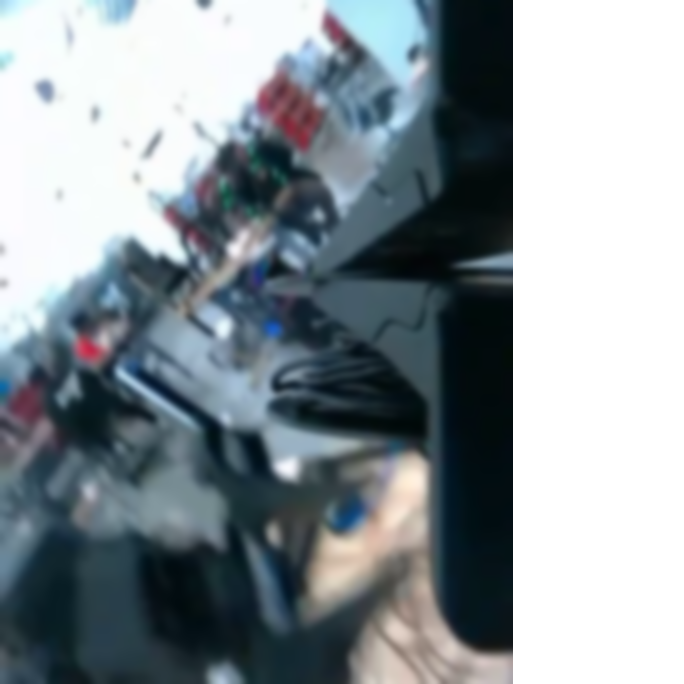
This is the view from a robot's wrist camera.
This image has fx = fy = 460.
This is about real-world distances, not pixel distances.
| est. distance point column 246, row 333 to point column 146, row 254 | 1.1 m. |
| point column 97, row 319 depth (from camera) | 4.3 m. |
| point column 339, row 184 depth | 4.3 m. |
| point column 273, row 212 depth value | 3.2 m. |
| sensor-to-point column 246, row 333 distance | 3.9 m. |
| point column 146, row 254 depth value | 3.8 m. |
